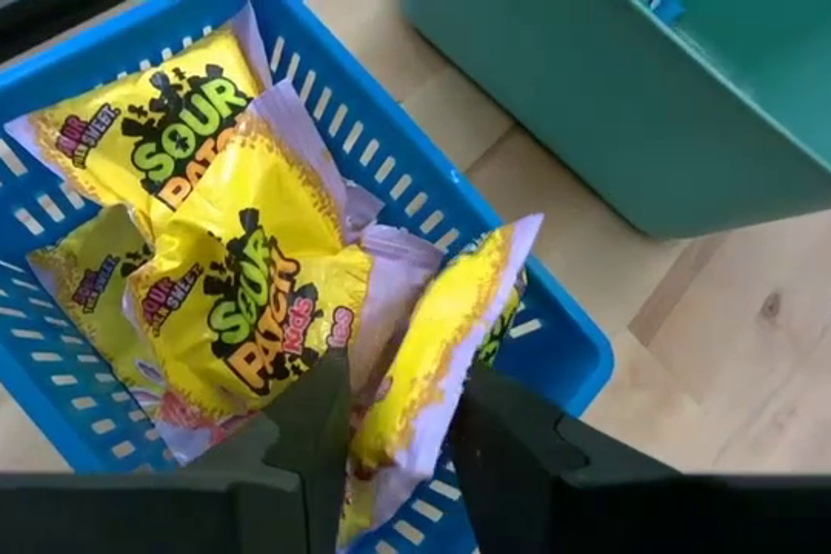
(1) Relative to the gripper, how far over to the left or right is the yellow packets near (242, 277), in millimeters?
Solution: Left 34 millimeters
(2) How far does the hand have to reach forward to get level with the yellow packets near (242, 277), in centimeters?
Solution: Roughly 0.5 centimeters
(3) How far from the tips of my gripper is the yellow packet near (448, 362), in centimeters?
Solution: Roughly 2.3 centimeters
